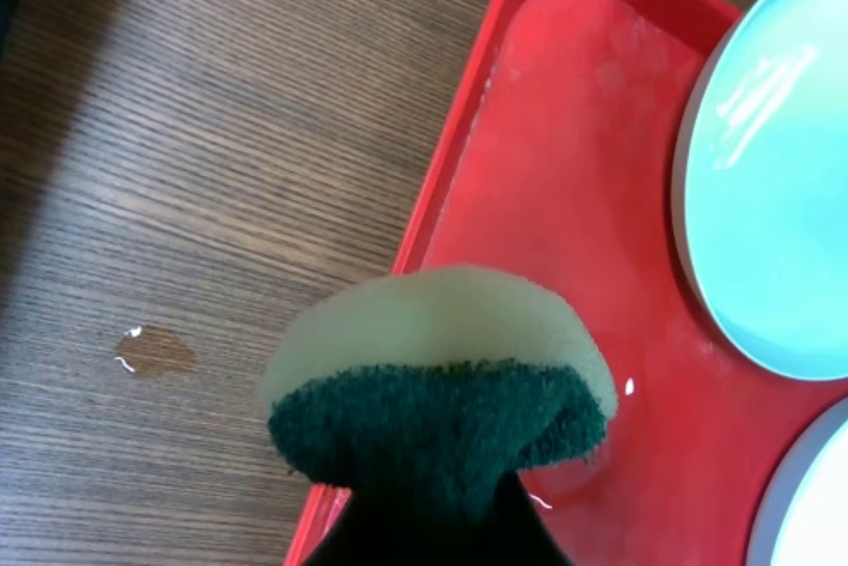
Q: Need depth of the white plate seen at (831, 158) from the camera. Reply in plain English.
A: 256 millimetres, roughly.
Q: What's the horizontal offset of the white plate seen at (831, 158) from the tool tip in this view? Reply in plain English.
A: Approximately 181 millimetres right.
Q: Is the gripper going to be short of the tray seen at (542, 206) even after moving 200 millimetres in the direction it points? (Y/N)
A: N
Q: What direction, left or right, puts the gripper in line with the tray seen at (542, 206)? Reply in plain English.
A: Hmm, right.
